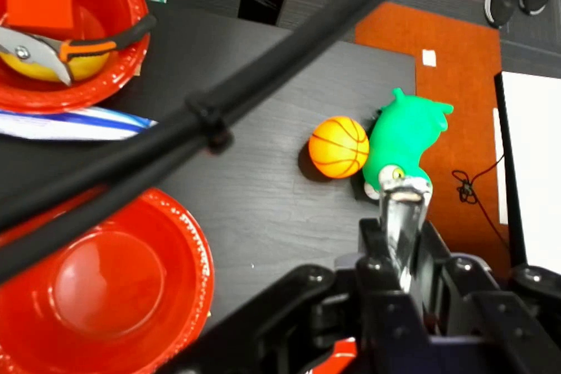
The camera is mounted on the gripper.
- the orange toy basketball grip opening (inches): 2.5
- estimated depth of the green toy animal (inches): 17.3
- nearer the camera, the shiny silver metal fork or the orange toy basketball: shiny silver metal fork
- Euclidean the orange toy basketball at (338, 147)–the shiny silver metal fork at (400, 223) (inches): 10.3
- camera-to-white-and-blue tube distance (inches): 13.9
